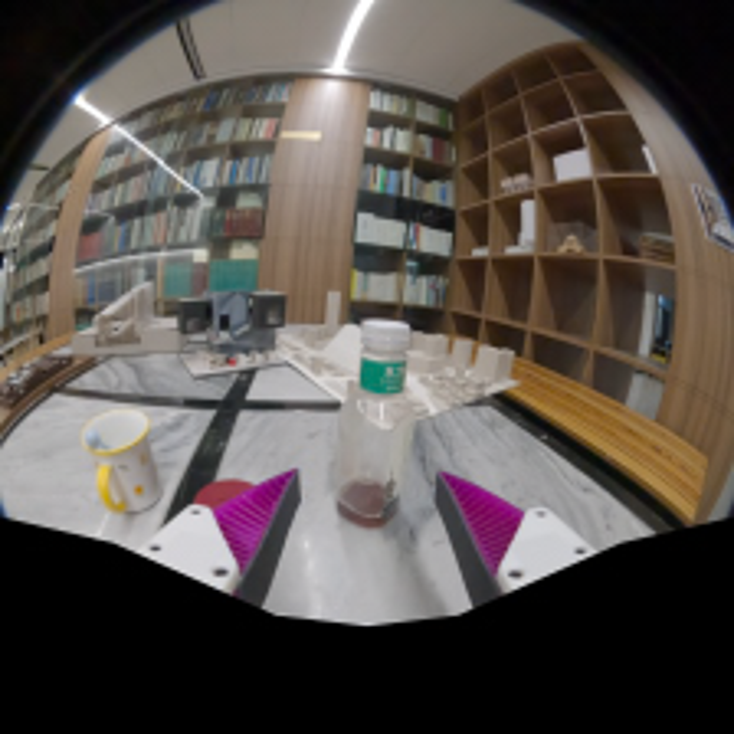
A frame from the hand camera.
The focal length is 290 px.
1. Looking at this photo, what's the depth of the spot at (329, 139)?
Around 1.93 m.
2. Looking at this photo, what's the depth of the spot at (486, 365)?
Around 0.83 m.
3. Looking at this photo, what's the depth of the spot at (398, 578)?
Around 0.20 m.
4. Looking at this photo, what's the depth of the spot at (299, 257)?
Around 2.18 m.
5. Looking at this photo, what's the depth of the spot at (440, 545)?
Around 0.25 m.
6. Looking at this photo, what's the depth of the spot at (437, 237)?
Around 2.42 m.
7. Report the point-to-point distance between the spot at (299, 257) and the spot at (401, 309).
Approximately 1.04 m.
